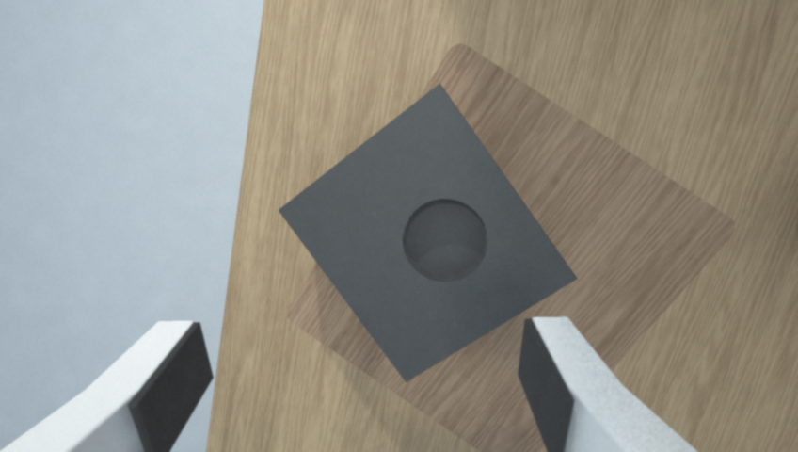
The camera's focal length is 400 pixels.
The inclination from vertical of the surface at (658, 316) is 88 degrees.
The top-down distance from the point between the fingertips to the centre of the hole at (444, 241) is 0.017 m.
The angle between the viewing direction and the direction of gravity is 12 degrees.
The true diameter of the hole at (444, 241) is 0.054 m.
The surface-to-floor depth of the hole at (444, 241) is 0.016 m.
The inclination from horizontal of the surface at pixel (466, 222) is 0 degrees.
